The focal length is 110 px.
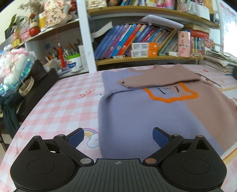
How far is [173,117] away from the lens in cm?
19.4

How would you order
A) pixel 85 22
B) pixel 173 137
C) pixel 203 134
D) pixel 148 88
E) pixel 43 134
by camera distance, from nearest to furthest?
pixel 173 137
pixel 203 134
pixel 43 134
pixel 148 88
pixel 85 22

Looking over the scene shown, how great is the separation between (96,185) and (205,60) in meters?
0.842

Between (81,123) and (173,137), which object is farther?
(81,123)

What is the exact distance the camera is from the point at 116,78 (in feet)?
1.232

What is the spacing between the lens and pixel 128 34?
0.528m

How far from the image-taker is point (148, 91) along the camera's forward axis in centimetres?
29.5

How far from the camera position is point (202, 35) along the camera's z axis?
52.3cm

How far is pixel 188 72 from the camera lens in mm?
369

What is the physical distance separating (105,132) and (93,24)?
2.495 feet

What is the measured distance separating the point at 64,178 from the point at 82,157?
0.069ft

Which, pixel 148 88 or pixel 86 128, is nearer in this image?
pixel 86 128

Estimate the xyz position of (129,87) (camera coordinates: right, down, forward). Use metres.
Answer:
(0.031, -0.041, 0.315)

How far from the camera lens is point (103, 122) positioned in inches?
7.89

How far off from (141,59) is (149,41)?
0.450 ft

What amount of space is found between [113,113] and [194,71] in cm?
47.7

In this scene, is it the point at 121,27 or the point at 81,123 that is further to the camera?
the point at 121,27

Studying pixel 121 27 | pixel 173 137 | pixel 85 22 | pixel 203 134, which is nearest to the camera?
pixel 173 137

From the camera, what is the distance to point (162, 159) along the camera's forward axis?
6.1 cm

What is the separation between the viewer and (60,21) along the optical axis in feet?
1.207

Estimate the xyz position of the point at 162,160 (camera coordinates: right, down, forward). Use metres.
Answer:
(0.029, 0.038, 0.061)

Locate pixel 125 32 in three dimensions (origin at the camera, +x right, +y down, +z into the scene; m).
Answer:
(0.038, -0.385, 0.522)

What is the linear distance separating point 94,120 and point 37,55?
729 millimetres
